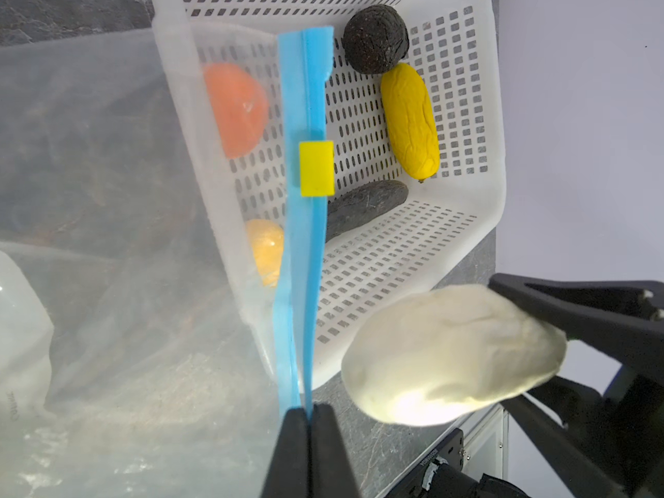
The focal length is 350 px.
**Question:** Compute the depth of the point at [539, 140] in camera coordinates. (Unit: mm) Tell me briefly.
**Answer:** Approximately 659 millimeters.

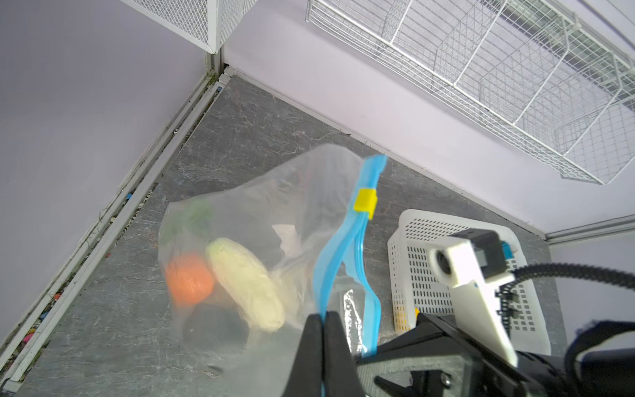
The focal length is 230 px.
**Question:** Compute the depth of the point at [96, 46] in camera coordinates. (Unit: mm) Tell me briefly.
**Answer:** Approximately 295 millimeters.

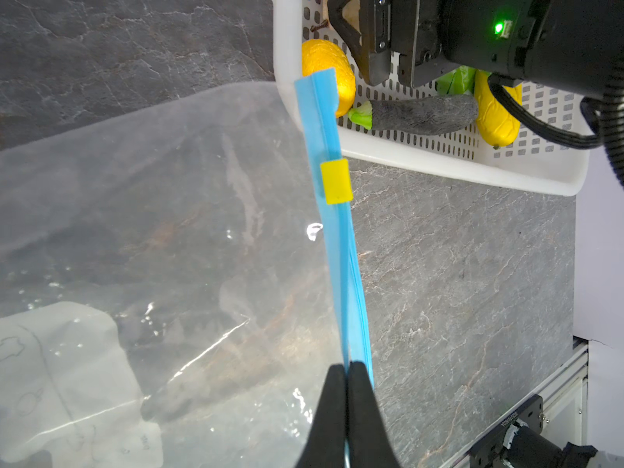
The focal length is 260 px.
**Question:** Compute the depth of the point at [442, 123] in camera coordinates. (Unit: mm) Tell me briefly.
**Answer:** Approximately 260 millimeters.

